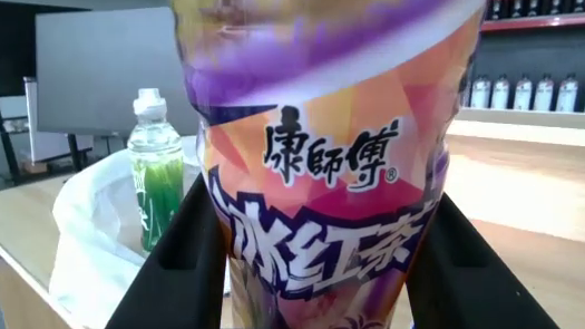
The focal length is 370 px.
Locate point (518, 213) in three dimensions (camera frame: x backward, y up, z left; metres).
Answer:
(-0.563, -0.075, -0.346)

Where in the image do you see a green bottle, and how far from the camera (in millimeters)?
(157, 184), 435 millimeters

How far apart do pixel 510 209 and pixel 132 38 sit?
32.18 inches

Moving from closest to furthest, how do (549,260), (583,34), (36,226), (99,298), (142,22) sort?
(99,298), (549,260), (36,226), (142,22), (583,34)

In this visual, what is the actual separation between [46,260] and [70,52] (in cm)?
59.6

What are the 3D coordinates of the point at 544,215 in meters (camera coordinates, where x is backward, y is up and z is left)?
(-0.544, -0.076, -0.372)

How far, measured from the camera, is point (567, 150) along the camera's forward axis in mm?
513

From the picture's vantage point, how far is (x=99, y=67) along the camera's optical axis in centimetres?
85.8

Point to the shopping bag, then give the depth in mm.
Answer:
[85,250], 418 mm

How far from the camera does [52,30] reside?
89.7cm

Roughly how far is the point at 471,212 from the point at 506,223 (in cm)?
5.1

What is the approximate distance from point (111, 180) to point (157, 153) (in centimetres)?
12.5

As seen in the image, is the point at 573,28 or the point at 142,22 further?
the point at 573,28

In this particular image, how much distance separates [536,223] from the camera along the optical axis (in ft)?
1.804

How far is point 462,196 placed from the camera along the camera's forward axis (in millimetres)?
608

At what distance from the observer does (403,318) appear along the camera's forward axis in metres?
0.359

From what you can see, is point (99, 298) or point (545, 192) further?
point (545, 192)

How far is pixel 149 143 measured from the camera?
1.373 feet

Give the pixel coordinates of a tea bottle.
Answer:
(325, 139)

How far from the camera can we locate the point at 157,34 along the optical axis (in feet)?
2.570
